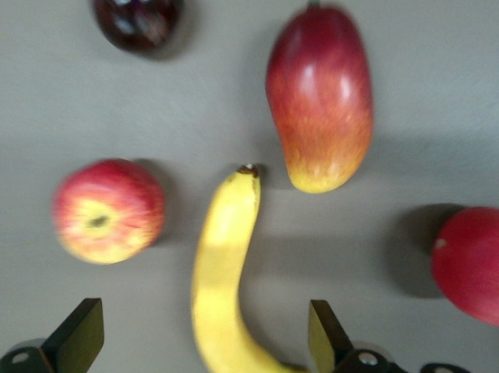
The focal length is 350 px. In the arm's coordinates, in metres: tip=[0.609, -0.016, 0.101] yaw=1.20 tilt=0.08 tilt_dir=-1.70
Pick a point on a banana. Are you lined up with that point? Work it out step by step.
Banana: pixel (222, 281)
Where the gripper would land: (222, 258)
Offset right in the picture ≈ -0.001 m
Offset up in the picture ≈ -0.017 m
Picture right, in the arm's axes = (cos(yaw), sin(yaw)) = (cos(1.20), sin(1.20)) = (0.362, 0.932)
Picture up, in the arm's axes = (-sin(yaw), cos(yaw)) = (-0.932, 0.362)
Move = offset right × picture right + offset up × picture up = -0.001 × (0.362, 0.932) + (-0.017) × (-0.932, 0.362) = (0.015, -0.007) m
Goal = tip + move = (0.609, -0.016) + (0.015, -0.007) = (0.624, -0.023) m
Length of the move = √(0.015² + (-0.007)²) = 0.017 m
Lined up (within 0.02 m)? 0.017 < 0.02, so yes
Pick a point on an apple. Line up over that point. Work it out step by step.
Apple: pixel (106, 211)
Where the gripper would land: (222, 258)
Offset right in the picture ≈ -0.072 m
Offset up in the picture ≈ 0.041 m
Picture right, in the arm's axes = (cos(yaw), sin(yaw)) = (cos(1.20), sin(1.20)) = (0.362, 0.932)
Picture up, in the arm's axes = (-sin(yaw), cos(yaw)) = (-0.932, 0.362)
Move = offset right × picture right + offset up × picture up = -0.072 × (0.362, 0.932) + 0.041 × (-0.932, 0.362) = (-0.064, -0.052) m
Goal = tip + move = (0.609, -0.016) + (-0.064, -0.052) = (0.545, -0.068) m
Length of the move = √((-0.064)² + (-0.052)²) = 0.082 m
Lined up to begin with (within 0.02 m)? 0.082 ≥ 0.02, so no
